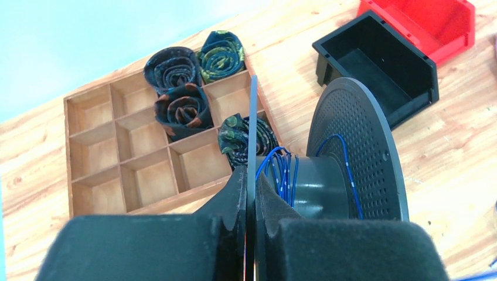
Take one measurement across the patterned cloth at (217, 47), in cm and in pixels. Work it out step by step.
Actual size ≈ 8.8 cm
Edges: (212, 31), (227, 76)
Size in pixels = sqrt((227 - 212)^2 + (76 - 31)^2) = 47 px
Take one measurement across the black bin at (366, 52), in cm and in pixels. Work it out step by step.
Actual size ≈ 18.8 cm
Edges: (329, 33), (420, 109)
Size in pixels = sqrt((420 - 329)^2 + (109 - 33)^2) = 119 px
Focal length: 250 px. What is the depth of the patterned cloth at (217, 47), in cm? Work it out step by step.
Depth = focal length * actual size / size in pixels = 250 * 8.8 / 47 = 46.8 cm
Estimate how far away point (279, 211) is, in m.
0.08
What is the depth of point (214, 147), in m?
0.44
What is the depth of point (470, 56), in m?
0.45
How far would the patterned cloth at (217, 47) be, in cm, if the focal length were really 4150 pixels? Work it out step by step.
Depth = focal length * actual size / size in pixels = 4150 * 8.8 / 47 = 777.0 cm
